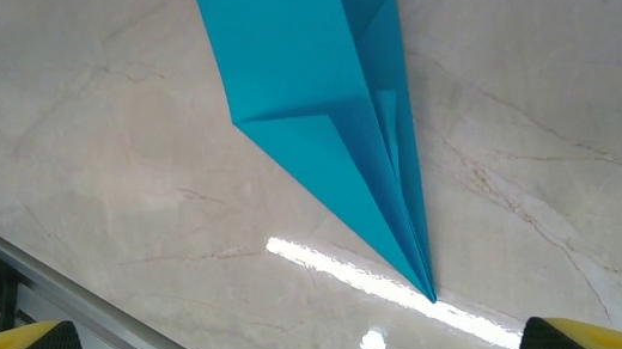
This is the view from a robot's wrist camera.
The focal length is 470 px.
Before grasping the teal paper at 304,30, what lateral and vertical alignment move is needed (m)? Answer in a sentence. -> The gripper is lined up with the teal paper at 304,30 once it moves 0.003 m right and 0.037 m up.
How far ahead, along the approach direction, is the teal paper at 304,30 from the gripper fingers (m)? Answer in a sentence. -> The teal paper at 304,30 lies ahead of the gripper tips, along the gripper axis, by 0.133 m.
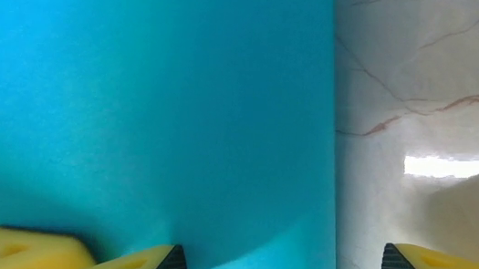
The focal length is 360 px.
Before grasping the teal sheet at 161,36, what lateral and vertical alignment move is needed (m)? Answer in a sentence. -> The gripper is lined up with the teal sheet at 161,36 once it moves 0.023 m left and 0.058 m up.
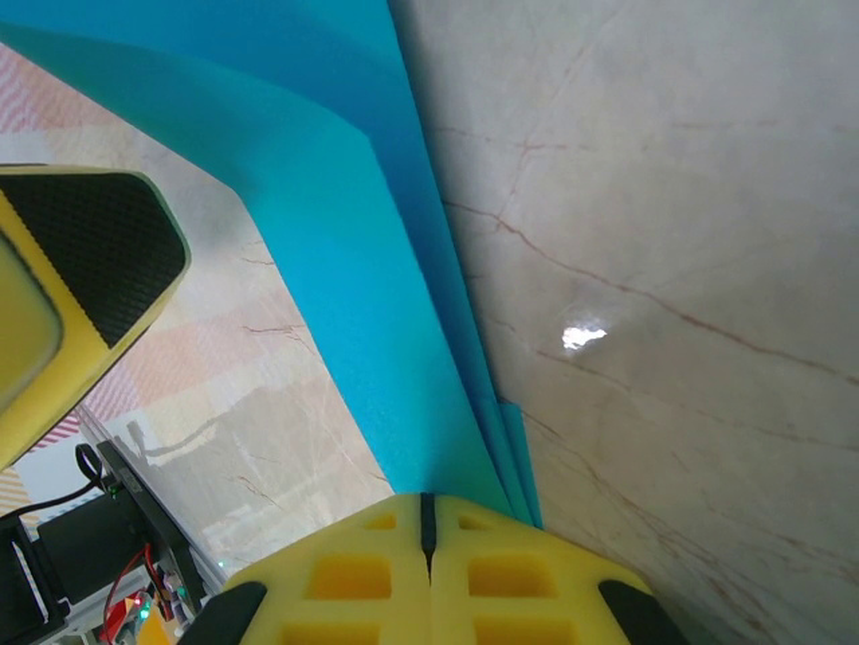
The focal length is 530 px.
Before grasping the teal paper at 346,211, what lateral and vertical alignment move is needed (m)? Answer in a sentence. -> The gripper is lined up with the teal paper at 346,211 once it moves 0.012 m left and 0.054 m up.
